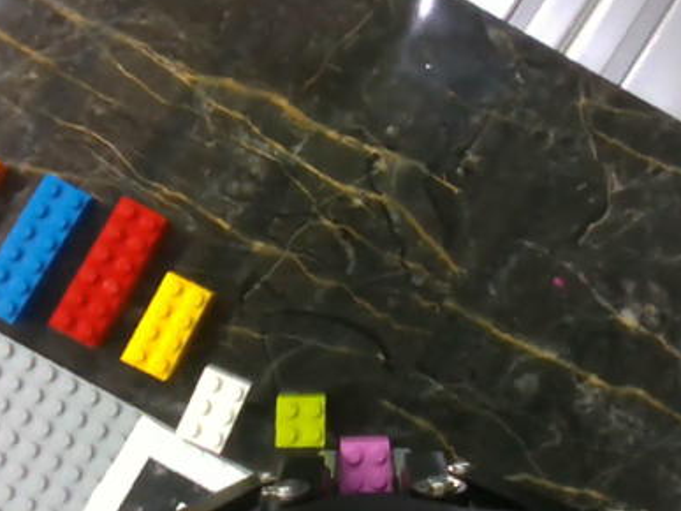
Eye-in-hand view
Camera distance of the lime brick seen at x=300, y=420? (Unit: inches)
About 10.3in.

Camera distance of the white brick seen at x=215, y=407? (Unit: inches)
About 10.3in.

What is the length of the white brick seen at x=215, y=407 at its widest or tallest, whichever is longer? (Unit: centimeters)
About 2.5cm.

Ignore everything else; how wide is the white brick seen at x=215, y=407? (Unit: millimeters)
About 17mm.

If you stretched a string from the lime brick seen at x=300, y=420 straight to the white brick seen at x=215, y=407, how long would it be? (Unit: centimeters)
About 2.8cm.

